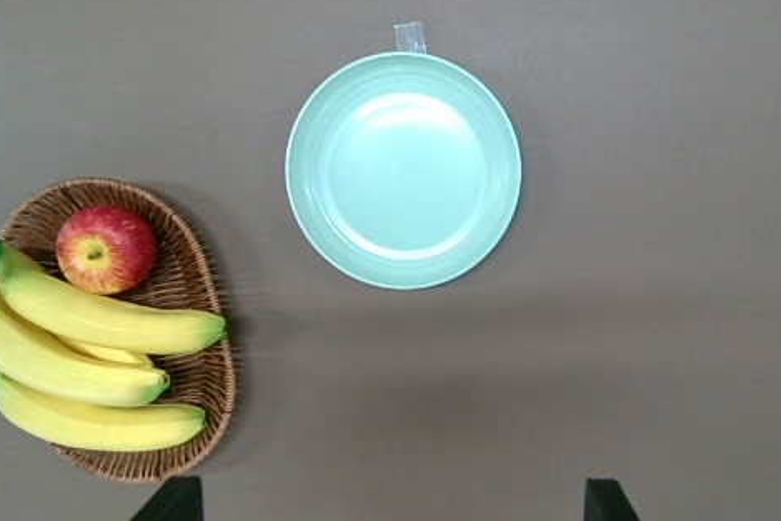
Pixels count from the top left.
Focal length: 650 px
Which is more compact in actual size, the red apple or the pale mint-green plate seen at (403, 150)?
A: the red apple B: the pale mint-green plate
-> A
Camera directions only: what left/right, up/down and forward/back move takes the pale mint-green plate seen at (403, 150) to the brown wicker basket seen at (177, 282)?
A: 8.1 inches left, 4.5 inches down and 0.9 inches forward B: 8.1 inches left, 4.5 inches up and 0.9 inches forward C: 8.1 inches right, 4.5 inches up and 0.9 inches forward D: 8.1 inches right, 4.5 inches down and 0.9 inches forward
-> A
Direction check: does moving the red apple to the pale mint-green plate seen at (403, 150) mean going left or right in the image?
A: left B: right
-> B
